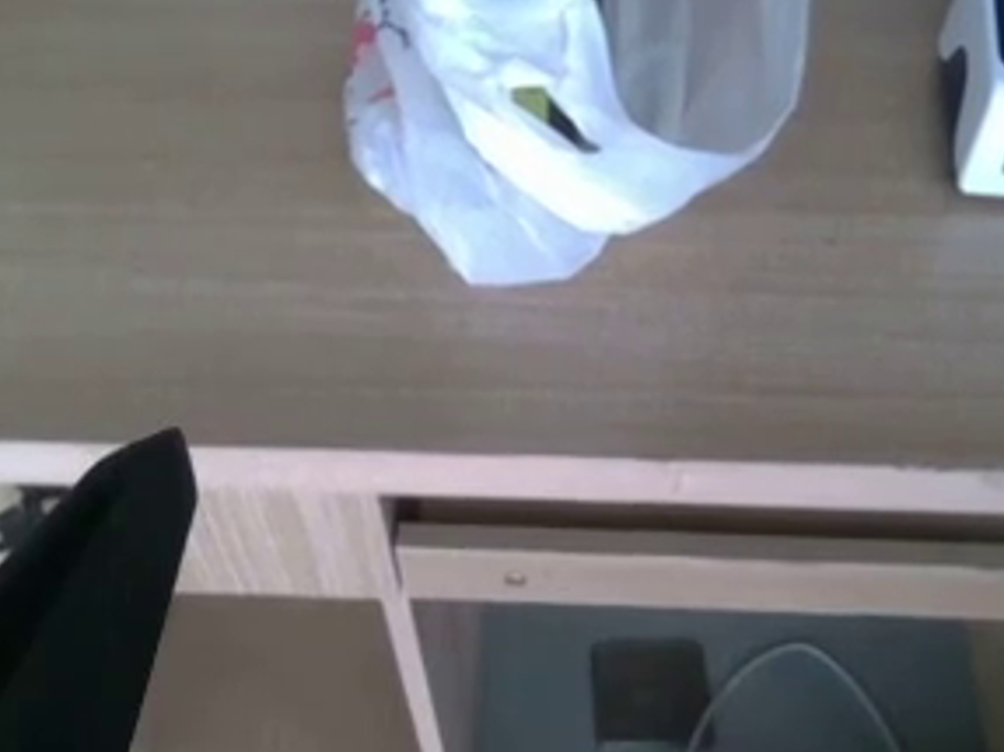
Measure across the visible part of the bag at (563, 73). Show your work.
True size ≈ 19.7 cm
Edges: (351, 73), (802, 73)
Size in pixels = 802 − 351 = 451 px
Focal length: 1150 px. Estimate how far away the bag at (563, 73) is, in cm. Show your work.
Distance = focal length × true size / size in pixels = 1150 × 19.7 / 451 = 50.2 cm
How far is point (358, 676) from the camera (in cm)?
102.1
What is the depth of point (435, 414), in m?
0.442
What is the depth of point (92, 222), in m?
0.499
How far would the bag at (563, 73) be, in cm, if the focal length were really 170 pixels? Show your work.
Distance = focal length × true size / size in pixels = 170 × 19.7 / 451 = 7.4 cm
